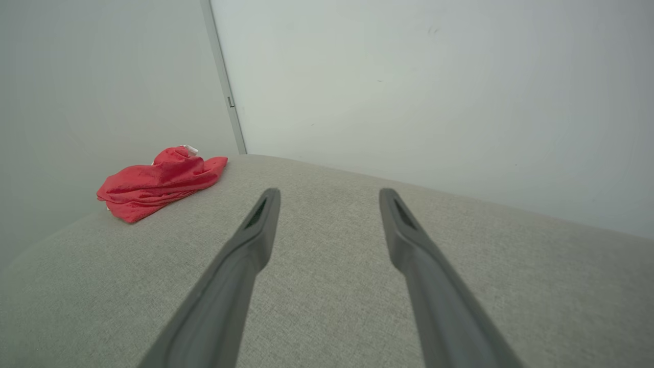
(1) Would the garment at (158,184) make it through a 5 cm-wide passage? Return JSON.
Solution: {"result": false}
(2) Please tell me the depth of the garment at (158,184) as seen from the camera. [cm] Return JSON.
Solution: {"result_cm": 40.1}
